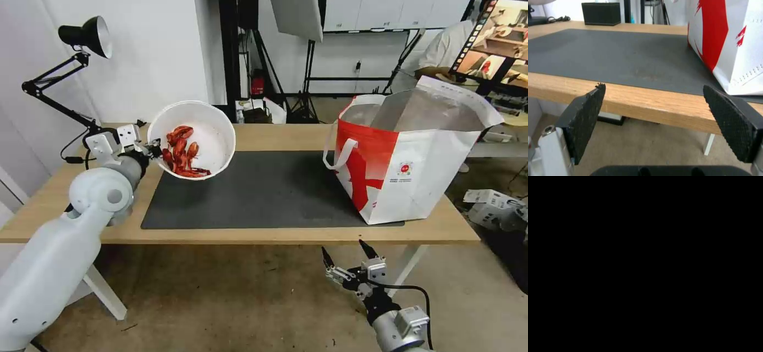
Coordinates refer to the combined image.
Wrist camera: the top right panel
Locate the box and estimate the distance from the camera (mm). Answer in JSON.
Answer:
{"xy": [601, 13], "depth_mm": 727}

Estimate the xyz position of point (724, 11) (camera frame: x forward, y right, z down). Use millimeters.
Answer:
(205, 136, -99)

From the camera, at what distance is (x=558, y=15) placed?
3.084 ft

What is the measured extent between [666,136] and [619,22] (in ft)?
2.799

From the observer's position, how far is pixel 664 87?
0.843ft

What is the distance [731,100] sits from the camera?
0.299 feet

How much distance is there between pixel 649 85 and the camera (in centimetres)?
26.1

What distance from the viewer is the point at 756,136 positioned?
69 millimetres

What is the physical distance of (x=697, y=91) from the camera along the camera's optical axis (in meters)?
0.249

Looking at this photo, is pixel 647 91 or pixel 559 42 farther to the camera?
pixel 559 42

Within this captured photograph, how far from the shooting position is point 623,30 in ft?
2.154

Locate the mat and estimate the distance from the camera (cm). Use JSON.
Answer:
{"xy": [613, 55], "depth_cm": 37.6}

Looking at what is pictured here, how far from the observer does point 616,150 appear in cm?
103.7

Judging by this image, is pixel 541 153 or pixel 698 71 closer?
pixel 541 153

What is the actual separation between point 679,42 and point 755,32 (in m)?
0.304

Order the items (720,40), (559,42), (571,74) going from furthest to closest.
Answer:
(559,42), (571,74), (720,40)

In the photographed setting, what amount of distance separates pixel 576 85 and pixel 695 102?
257mm

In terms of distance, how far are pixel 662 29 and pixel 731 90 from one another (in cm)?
52.5

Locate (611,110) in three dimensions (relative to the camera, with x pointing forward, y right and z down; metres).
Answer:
(0.241, -0.068, 0.035)

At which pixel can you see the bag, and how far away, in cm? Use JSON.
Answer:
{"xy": [731, 41], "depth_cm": 20.4}
